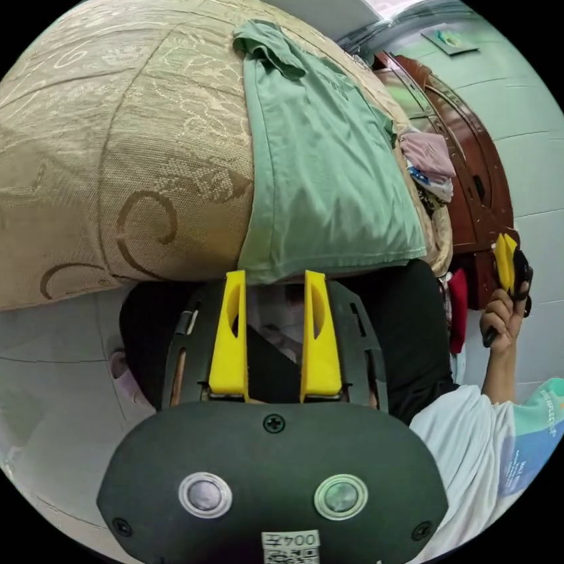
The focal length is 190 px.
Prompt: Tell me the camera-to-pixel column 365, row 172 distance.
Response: 9.5 in.

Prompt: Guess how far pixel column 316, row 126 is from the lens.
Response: 7.3 in.

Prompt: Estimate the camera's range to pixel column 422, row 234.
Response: 17.8 in.

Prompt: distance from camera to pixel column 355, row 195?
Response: 8.4 in.

